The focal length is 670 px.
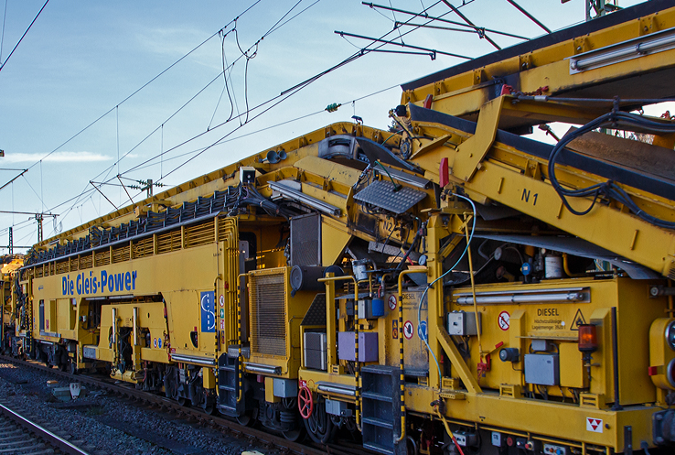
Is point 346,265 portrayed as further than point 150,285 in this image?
No

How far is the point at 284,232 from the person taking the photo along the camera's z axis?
36.8 feet

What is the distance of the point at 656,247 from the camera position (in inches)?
181

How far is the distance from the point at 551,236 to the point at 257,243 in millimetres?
5943

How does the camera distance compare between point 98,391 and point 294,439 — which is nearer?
point 294,439

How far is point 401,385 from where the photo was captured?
6648 millimetres

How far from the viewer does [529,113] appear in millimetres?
5987

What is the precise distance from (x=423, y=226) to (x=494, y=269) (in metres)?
0.82

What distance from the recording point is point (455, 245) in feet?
20.7

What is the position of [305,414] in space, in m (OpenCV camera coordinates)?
(-0.42, 2.43, 8.53)

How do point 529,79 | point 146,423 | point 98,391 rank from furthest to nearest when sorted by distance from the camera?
point 98,391
point 146,423
point 529,79

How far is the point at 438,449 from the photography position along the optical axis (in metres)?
7.22

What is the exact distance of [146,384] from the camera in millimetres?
13864

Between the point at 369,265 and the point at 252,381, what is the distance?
3.82m

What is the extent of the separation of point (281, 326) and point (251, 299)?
1223 mm

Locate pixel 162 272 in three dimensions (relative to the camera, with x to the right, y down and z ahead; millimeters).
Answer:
(-3338, 860, 12628)

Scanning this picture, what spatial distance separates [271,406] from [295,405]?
620mm

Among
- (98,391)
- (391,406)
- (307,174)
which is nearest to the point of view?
(391,406)

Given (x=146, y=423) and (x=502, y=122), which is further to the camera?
(x=146, y=423)

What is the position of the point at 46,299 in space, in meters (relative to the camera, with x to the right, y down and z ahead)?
(-8.92, 2.22, 20.19)

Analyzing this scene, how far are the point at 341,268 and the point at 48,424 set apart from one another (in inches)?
263

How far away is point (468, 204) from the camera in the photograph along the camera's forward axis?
626 centimetres

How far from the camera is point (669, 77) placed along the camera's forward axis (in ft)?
16.5
